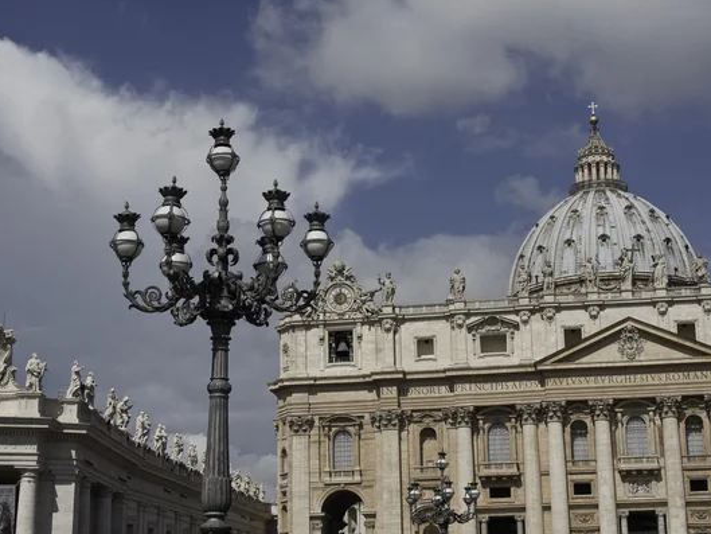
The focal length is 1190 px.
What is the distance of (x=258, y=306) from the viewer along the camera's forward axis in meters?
21.2

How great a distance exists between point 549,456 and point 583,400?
4.34m

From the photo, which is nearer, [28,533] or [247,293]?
[247,293]

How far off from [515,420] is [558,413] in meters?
3.01

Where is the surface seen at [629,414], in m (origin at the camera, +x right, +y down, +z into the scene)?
(17.95, 9.68, 77.87)

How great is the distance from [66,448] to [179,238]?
97.2 feet

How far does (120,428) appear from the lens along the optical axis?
192 ft

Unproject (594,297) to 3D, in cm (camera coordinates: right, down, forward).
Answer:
(1609, 208, 7992)

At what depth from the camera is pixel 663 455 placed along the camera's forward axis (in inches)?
3003

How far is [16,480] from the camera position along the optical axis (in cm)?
4830

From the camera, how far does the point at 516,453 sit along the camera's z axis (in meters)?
78.4

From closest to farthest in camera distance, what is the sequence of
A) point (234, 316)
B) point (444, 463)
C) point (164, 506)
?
1. point (234, 316)
2. point (444, 463)
3. point (164, 506)

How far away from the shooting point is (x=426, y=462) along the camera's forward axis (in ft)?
262

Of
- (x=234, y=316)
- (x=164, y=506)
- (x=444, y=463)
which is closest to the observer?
(x=234, y=316)

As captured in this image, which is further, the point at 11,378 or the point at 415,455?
the point at 415,455

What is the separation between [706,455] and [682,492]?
3.11m

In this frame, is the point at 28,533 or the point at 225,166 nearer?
the point at 225,166

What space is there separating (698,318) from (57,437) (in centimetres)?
4616

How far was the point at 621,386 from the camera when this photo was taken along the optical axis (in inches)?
3050

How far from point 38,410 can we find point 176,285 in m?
29.3

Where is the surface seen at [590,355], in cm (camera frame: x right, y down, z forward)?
(1550, 584, 7833)

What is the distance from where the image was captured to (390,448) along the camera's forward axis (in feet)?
260

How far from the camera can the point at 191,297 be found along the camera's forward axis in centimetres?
2106
